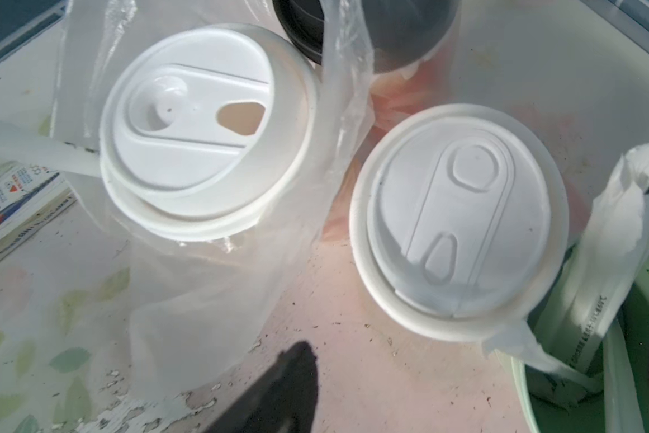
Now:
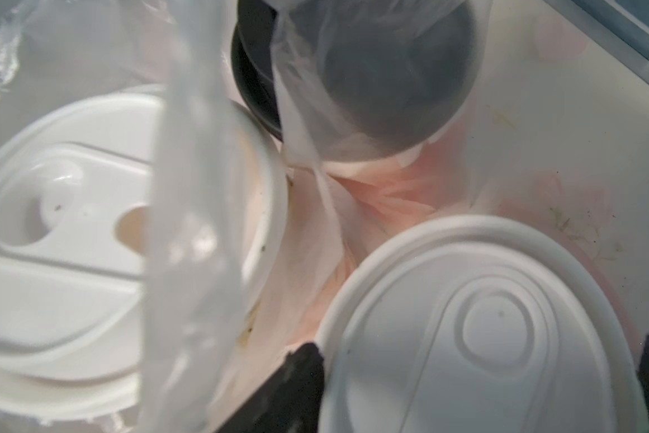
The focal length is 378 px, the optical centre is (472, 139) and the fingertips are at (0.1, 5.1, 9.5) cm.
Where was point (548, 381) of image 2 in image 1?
[507, 193]
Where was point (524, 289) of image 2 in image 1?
[492, 143]
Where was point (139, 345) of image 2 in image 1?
[250, 183]
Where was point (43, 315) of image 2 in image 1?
[178, 169]
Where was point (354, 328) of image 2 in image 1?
[382, 170]
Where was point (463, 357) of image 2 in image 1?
[453, 182]
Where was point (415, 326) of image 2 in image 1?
[422, 167]
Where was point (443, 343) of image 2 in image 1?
[440, 175]
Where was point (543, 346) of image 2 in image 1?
[504, 174]
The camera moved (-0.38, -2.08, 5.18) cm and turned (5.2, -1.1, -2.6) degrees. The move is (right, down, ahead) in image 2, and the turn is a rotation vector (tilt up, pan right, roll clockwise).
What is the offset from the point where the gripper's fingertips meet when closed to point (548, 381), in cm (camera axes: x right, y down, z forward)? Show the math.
In image 1: (507, 193)
Lens distortion: small
Corrected for the turn = (507, 193) rotated by (-5.2, 1.1, 2.6) degrees = (512, 230)
Parallax in y = 230 − 381 = -151 px
Pixels from centre = 230 − 139 = 91 px
Depth = (focal length × move down − pixels from centre × move ahead) ÷ parallax = (378 × (-2.08) − 91 × 5.18) ÷ (-151) = (-786.24 − 471.38) ÷ (-151) = -1257.62 ÷ (-151) = 8.3 cm
Right of the camera ≈ 1.7 cm
Down from the camera ≈ 5.0 cm
From the fingertips = (right, down, depth) − fingertips = (1.7, 5.0, 8.3) − (0.1, 5.1, 9.5) = (1.6, -0.1, -1.2) cm
Between the fingers? yes
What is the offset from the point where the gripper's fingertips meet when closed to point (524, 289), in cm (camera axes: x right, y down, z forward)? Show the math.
In image 1: (492, 143)
Lens distortion: small, but non-square pixels can throw off triangulation
Depth by eye ≈ 9.6 cm
Right of the camera ≈ 1.3 cm
Down from the camera ≈ 3.6 cm
From the fingertips = (right, down, depth) − fingertips = (1.3, 3.6, 9.6) − (0.1, 5.1, 9.5) = (1.2, -1.5, 0.1) cm
Between the fingers? maybe
